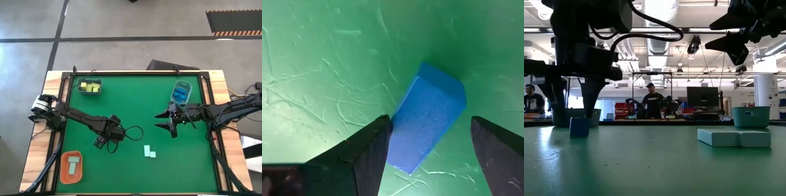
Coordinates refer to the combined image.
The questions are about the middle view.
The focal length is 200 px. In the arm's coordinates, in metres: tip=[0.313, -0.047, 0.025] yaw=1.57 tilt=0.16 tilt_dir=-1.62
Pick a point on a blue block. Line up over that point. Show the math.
Blue block: pixel (426, 115)
Going straight down, the gripper lands at: (431, 123)
Error right in the picture ≈ -0.002 m
Error up in the picture ≈ 0.009 m
Picture right, in the arm's axes = (cos(yaw), sin(yaw)) = (cos(1.57), sin(1.57)) = (0.001, 1.000)
Picture up, in the arm's axes = (-sin(yaw), cos(yaw)) = (-1.000, 0.001)
Move = error right * picture right + error up * picture up = -0.002 * (0.001, 1.000) + 0.009 * (-1.000, 0.001) = (-0.009, -0.002) m
Goal = tip + move = (0.313, -0.047) + (-0.009, -0.002) = (0.304, -0.049) m
Length of the move = sqrt((-0.009)^2 + (-0.002)^2) = 0.009 m
Already lined up (within 0.02 m)? 0.009 < 0.02, so yes
